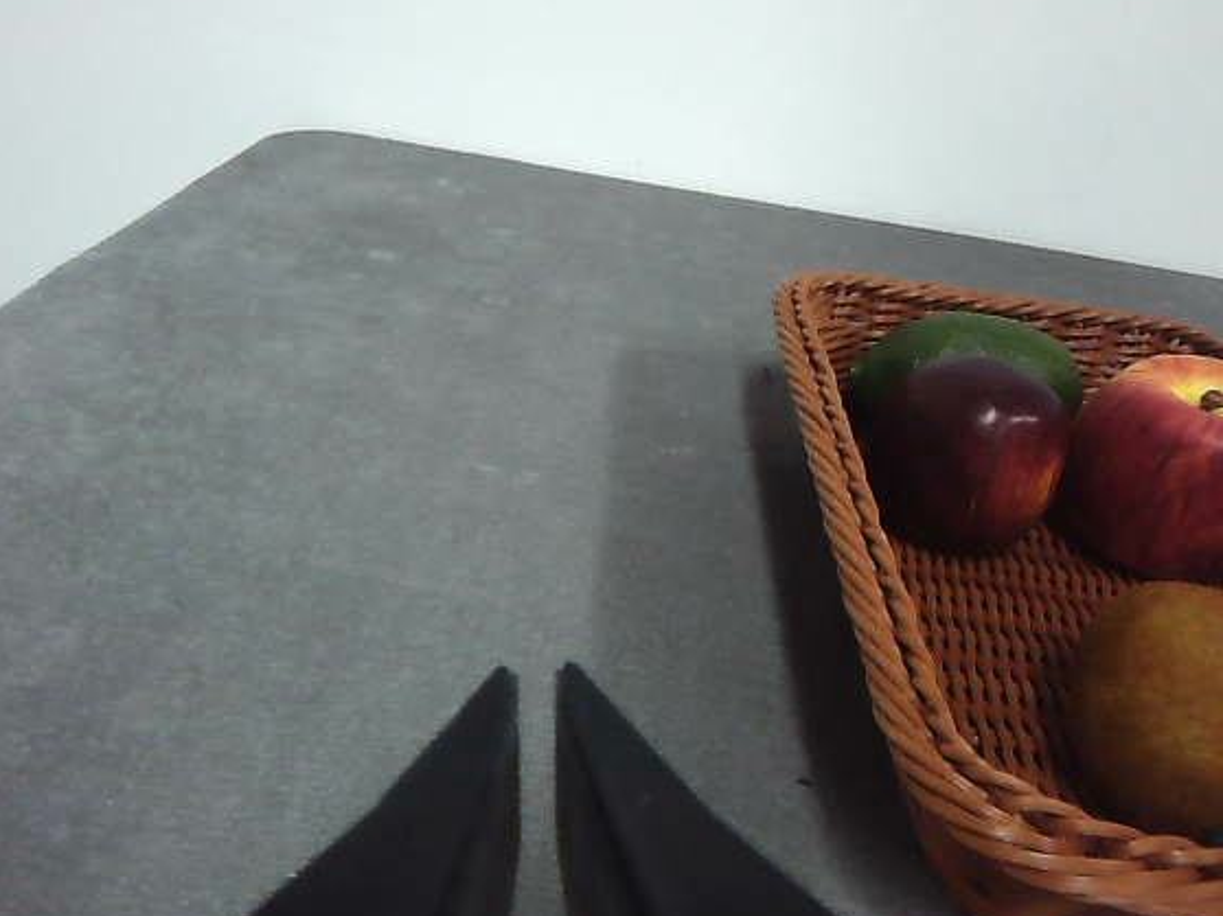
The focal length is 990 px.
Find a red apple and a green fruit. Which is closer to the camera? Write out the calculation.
Red apple: pixel (972, 432), depth ≈ 32.6 cm
Green fruit: pixel (928, 336), depth ≈ 38.2 cm
Comparison: 32.6 < 38.2
Closer to the camera: red apple
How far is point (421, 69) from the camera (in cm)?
69.2
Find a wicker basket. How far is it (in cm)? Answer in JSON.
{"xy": [967, 640], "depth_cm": 31.1}
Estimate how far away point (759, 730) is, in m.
0.281
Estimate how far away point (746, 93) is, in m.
0.680
